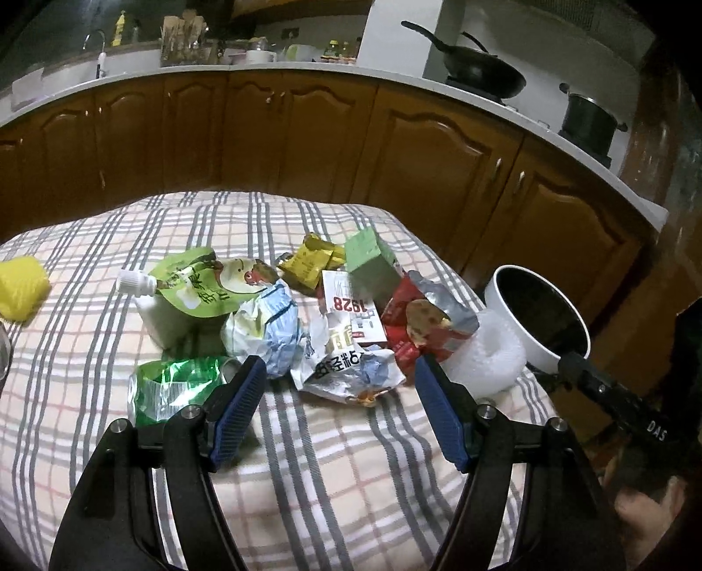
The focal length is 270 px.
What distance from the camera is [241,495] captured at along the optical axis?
0.124 metres

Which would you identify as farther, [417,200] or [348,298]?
[417,200]

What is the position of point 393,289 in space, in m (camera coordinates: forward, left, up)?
(0.239, -0.049, 0.000)

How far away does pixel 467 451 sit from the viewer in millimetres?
61

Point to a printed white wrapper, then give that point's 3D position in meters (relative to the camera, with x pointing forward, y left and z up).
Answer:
(347, 369), at (0.170, -0.006, -0.052)

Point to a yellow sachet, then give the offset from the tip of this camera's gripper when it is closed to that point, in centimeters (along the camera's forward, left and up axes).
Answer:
[309,264], offset (12.9, 2.7, 5.9)

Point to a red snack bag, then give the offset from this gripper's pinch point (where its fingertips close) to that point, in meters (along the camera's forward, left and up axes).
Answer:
(421, 321), offset (0.068, -0.064, 0.010)

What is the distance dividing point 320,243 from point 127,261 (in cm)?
23.2

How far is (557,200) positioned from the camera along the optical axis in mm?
500

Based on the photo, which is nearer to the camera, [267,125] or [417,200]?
[417,200]

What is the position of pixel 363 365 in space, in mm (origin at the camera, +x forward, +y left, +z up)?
(171, -17, -49)

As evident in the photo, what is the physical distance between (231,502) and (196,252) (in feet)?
0.603

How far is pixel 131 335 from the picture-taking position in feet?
0.610

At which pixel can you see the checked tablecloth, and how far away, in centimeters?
(334, 461), 15.5 centimeters

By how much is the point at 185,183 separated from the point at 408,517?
158.1 centimetres

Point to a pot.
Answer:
(588,119)

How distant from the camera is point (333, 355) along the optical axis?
0.559ft

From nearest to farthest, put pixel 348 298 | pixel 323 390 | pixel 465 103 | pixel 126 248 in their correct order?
pixel 323 390 < pixel 348 298 < pixel 126 248 < pixel 465 103

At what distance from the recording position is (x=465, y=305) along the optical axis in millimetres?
306

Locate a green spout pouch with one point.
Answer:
(198,286)

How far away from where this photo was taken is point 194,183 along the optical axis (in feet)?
4.171

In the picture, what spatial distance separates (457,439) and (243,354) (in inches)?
5.74

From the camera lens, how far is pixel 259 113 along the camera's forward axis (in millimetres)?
991
